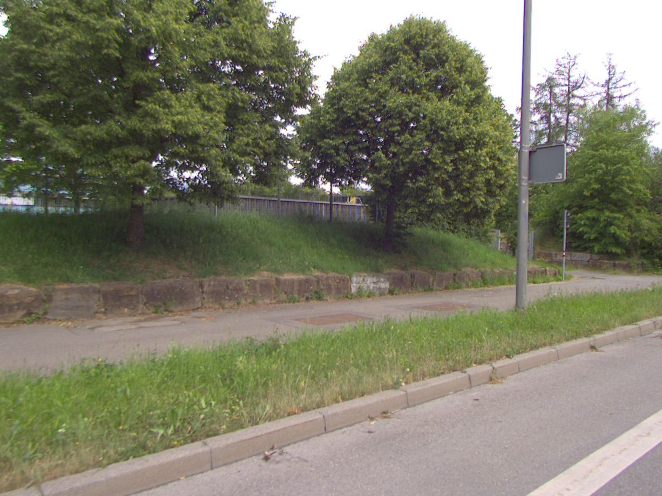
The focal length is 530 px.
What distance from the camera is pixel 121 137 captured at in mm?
10710

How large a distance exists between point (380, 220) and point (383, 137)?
5317 mm

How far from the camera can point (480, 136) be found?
15328 mm

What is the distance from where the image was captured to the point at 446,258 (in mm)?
19837

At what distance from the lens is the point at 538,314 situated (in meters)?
8.24

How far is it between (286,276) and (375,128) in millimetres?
5367

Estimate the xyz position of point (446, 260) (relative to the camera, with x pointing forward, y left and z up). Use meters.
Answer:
(19.78, -4.27, -0.44)

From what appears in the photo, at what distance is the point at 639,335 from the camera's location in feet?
27.7

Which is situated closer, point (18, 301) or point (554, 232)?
point (18, 301)

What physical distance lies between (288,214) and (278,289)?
5591 millimetres

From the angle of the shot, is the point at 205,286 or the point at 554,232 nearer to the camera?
the point at 205,286

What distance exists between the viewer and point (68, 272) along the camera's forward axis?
11.0 meters

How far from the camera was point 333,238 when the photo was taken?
17839 mm

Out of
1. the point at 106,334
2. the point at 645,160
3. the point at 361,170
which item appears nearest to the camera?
the point at 106,334

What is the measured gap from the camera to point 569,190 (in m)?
30.3

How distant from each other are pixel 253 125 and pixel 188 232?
185 inches

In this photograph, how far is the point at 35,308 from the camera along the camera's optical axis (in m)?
10.0

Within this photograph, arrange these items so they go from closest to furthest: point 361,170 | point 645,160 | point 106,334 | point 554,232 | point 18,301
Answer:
point 106,334, point 18,301, point 361,170, point 645,160, point 554,232

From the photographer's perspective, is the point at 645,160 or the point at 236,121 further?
the point at 645,160

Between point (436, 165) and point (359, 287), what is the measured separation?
13.5ft

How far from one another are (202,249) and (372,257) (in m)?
5.78

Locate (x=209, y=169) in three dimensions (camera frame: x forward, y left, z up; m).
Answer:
(10.79, 2.49, 1.56)

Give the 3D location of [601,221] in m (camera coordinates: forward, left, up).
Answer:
(28.45, -14.38, 1.38)
